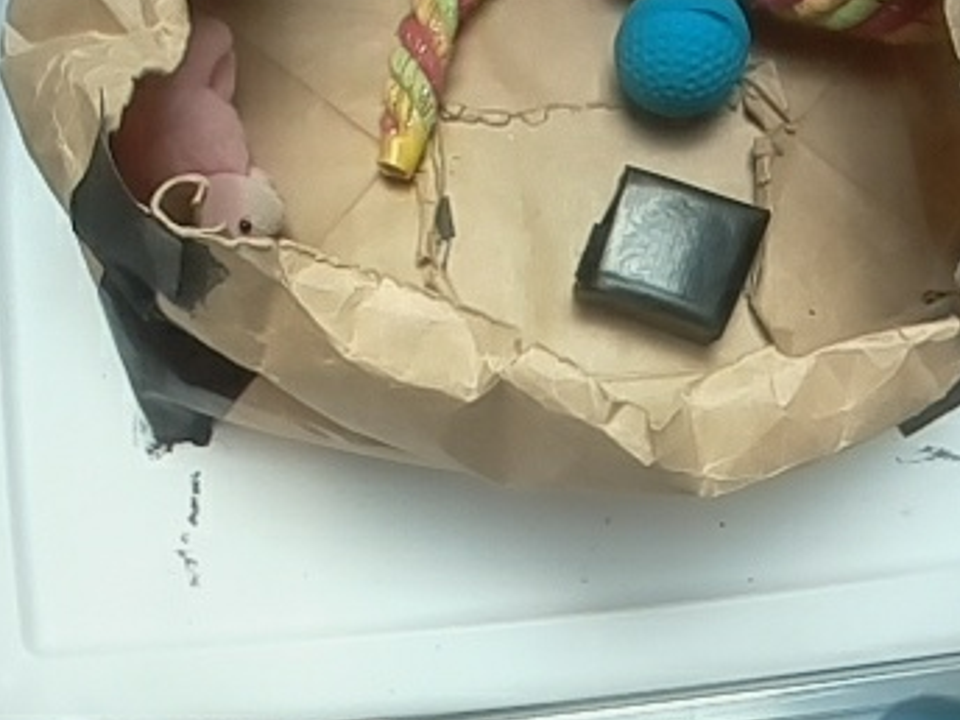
> How far does the camera sit from the teal ball? Reply in plain English.
It's about 10.6 inches away.
> I need the width of the black box. Reply in plain English.
Roughly 1.9 inches.
> What distance separates the white lid from the camera? Reply in plain English.
Roughly 11.4 inches.
